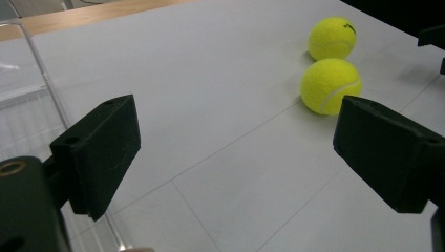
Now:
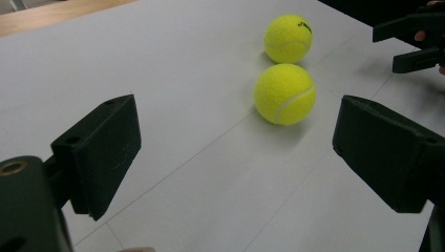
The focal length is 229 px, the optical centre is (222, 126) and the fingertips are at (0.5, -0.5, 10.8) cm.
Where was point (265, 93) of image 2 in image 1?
[313, 83]
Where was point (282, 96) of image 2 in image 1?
[330, 85]
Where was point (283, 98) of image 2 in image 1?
[332, 87]
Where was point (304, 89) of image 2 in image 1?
[352, 81]
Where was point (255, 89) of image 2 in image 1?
[303, 80]
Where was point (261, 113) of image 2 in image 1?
[306, 103]
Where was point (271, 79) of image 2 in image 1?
[320, 70]
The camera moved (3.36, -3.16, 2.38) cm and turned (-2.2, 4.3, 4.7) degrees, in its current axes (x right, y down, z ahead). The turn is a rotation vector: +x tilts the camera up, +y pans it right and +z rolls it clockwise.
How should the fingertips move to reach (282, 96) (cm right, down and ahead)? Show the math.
Same point in image 1: (330, 85)
Lens distortion: small
Corrected for the turn = (330, 85) rotated by (2.2, -4.3, -4.7) degrees = (307, 69)
Disparity in y = 69 - 96 = -27 px
Pixels from centre = 69 - 126 = -57 px
Depth = (focal length * move down - pixels from centre * move ahead) / disparity = (229 * (-3.16) - (-57) * 2.38) / (-27) = (-723.64 - (-135.66)) / (-27) = -587.98 / (-27) = 21.8 cm
Right of the camera = (x - centre x) * depth / focal length = (282 - 222) * 21.8 / 229 = 5.7 cm
Down from the camera = (y - centre y) * depth / focal length = (96 - 126) * 21.8 / 229 = -2.9 cm
Offset = (right, down, depth) - fingertips = (5.7, -2.9, 21.8) - (0.5, -0.5, 10.8) = (5.2, -2.4, 11.0) cm
Would closing now pinch that exact spot? no
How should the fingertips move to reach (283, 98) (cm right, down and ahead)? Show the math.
Same point in image 1: (332, 87)
Lens distortion: small
Corrected for the turn = (332, 87) rotated by (2.2, -4.3, -4.7) degrees = (309, 71)
Disparity in y = 71 - 98 = -27 px
Pixels from centre = 71 - 126 = -55 px
Depth = (focal length * move down - pixels from centre * move ahead) / disparity = (229 * (-3.16) - (-55) * 2.38) / (-27) = (-723.64 - (-130.9)) / (-27) = -592.74 / (-27) = 22.0 cm
Right of the camera = (x - centre x) * depth / focal length = (283 - 222) * 22.0 / 229 = 5.9 cm
Down from the camera = (y - centre y) * depth / focal length = (98 - 126) * 22.0 / 229 = -2.7 cm
Offset = (right, down, depth) - fingertips = (5.9, -2.7, 22.0) - (0.5, -0.5, 10.8) = (5.4, -2.2, 11.2) cm
Would closing now pinch that exact spot? no
